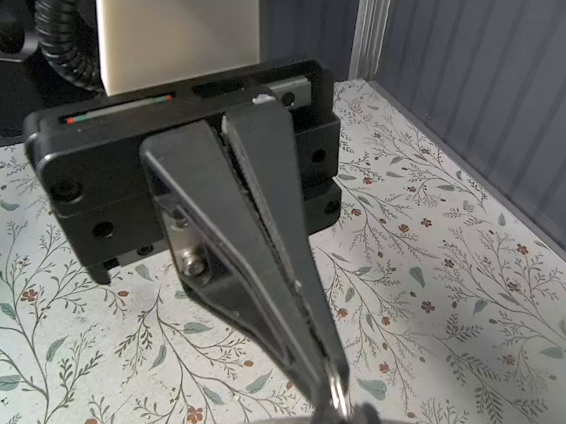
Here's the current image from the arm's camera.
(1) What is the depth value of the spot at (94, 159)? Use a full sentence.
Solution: From the lens, the spot at (94, 159) is about 12.8 cm away.
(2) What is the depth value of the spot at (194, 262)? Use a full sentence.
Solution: From the lens, the spot at (194, 262) is about 15.2 cm away.
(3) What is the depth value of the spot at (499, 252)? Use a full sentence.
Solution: From the lens, the spot at (499, 252) is about 57.3 cm away.
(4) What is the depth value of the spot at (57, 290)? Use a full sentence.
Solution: From the lens, the spot at (57, 290) is about 52.3 cm away.
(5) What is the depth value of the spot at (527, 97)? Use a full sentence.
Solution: From the lens, the spot at (527, 97) is about 59.0 cm away.
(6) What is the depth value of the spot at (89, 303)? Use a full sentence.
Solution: From the lens, the spot at (89, 303) is about 51.3 cm away.
